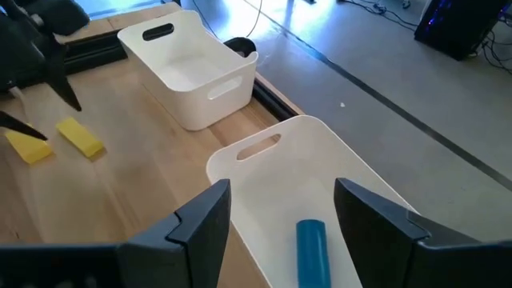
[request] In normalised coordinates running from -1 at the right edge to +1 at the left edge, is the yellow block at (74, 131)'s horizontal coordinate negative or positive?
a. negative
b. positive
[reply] b
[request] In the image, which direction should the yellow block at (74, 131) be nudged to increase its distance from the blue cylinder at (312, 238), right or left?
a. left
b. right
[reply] a
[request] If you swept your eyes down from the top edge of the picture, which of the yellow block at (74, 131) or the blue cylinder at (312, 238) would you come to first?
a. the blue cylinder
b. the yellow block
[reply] b
